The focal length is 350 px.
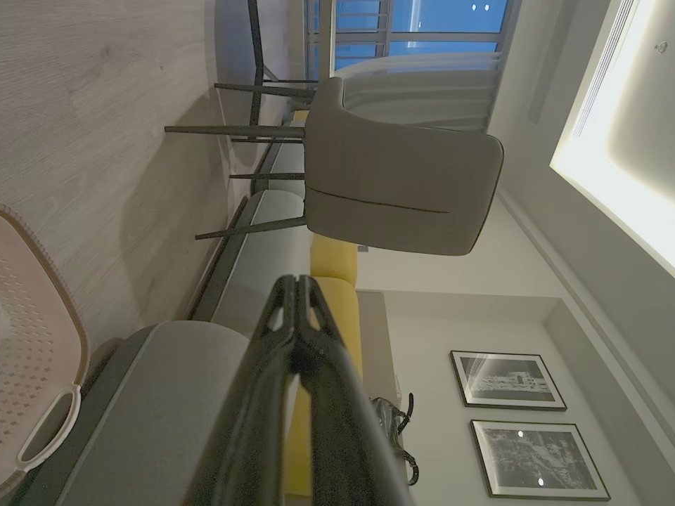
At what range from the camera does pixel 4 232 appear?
34.8cm

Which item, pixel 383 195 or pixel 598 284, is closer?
pixel 383 195

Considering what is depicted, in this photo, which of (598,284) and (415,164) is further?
(598,284)

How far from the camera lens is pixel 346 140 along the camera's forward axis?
97.0cm

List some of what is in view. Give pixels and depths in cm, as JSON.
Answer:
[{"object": "laundry basket", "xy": [35, 316], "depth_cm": 42.5}, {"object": "grey chair", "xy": [398, 182], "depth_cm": 97.9}]

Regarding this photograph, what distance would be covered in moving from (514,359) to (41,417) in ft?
8.854

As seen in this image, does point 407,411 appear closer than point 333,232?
No

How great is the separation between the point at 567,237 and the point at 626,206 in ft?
1.980

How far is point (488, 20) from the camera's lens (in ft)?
10.952

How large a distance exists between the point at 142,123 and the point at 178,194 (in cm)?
26.5

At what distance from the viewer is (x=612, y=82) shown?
247.8cm

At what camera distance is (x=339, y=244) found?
8.083 feet

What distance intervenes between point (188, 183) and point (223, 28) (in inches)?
29.73

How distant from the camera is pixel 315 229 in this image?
118.8cm

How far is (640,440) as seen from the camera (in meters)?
1.908

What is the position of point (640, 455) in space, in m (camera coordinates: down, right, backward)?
(1.073, 1.597, -1.894)

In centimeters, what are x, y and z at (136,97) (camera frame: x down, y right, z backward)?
(-38.3, -49.3, -77.5)

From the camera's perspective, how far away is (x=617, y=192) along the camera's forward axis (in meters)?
2.471
